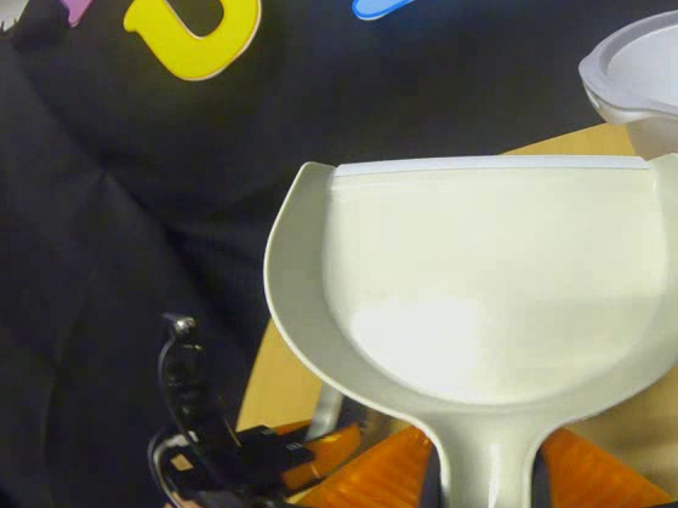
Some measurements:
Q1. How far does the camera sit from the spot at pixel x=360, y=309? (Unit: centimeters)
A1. 17.2 centimeters.

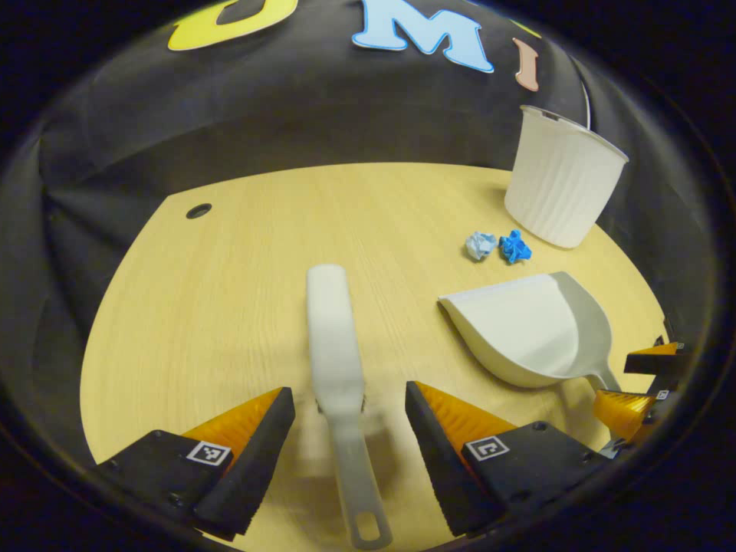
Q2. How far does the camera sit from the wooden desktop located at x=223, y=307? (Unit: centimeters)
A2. 24.0 centimeters.

